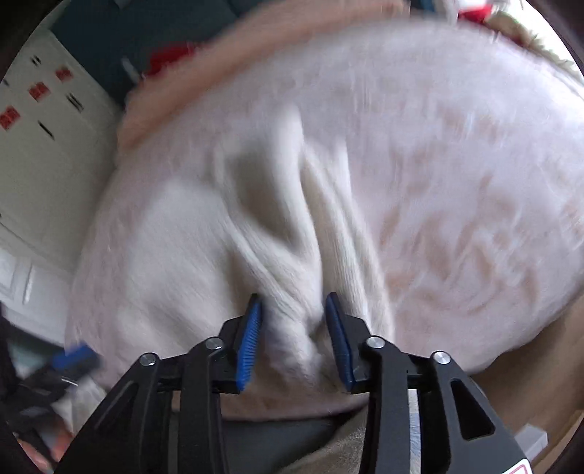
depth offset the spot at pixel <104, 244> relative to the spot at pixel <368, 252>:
309 millimetres
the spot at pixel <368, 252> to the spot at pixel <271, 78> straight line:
584 millimetres
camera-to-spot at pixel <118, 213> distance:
509 millimetres
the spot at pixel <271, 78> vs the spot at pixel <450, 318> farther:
The spot at pixel <271, 78>
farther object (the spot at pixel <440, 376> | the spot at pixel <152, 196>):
The spot at pixel <152, 196>
